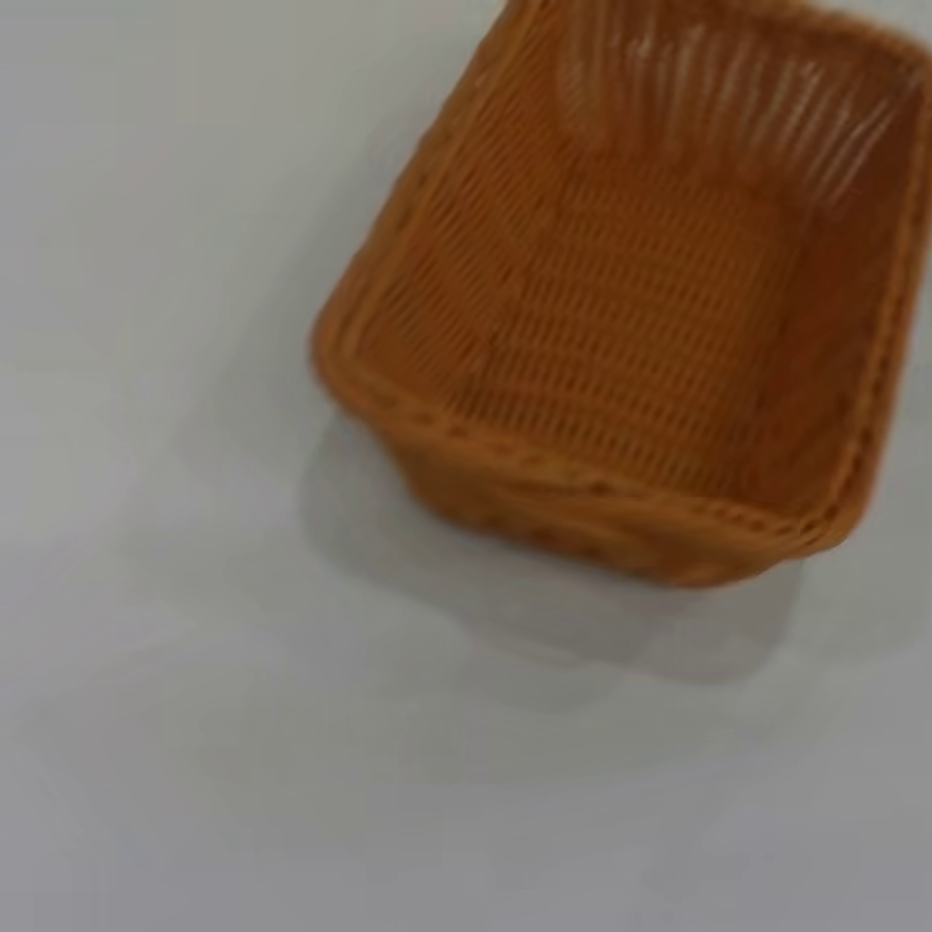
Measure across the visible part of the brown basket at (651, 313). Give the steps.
Physical span: about 20.1 cm
Edge pixels: (390, 197), (906, 340)
Span in pixels = sqrt((906 - 390)^2 + (340 - 197)^2) = 535 px
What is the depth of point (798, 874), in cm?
42.1
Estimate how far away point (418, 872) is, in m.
0.400
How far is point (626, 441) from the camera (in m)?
0.495
